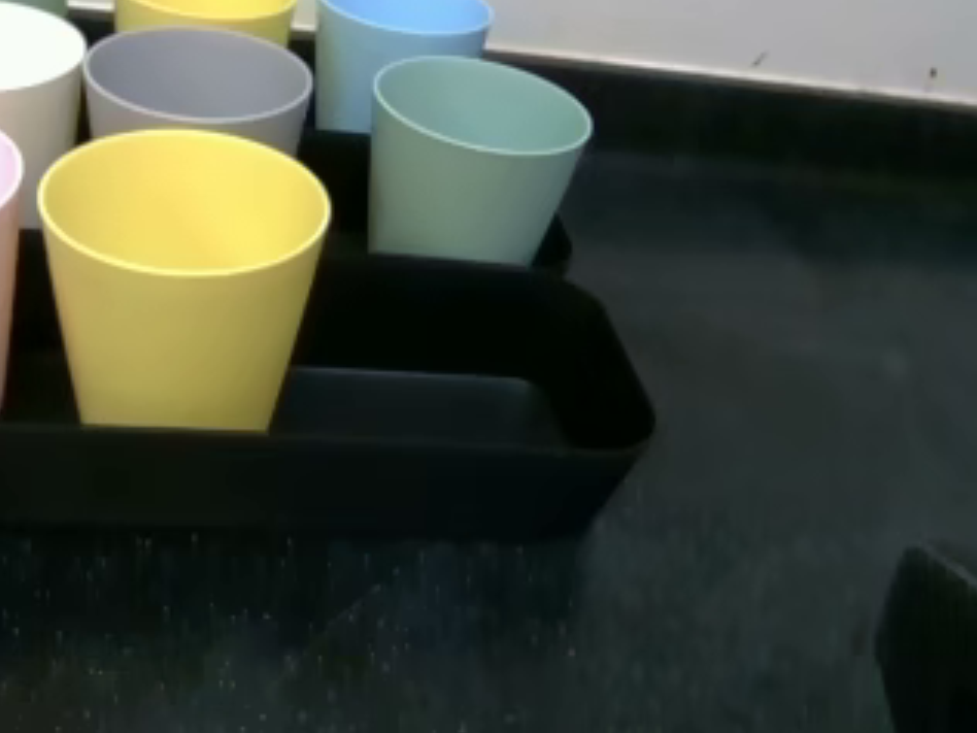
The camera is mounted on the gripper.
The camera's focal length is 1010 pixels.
Does the yellow cup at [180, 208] appear somewhere other than left of the photo's centre?
no

Nudging the yellow cup so it sits nearer the image's vertical centre line means moving it which way, left or right?
right

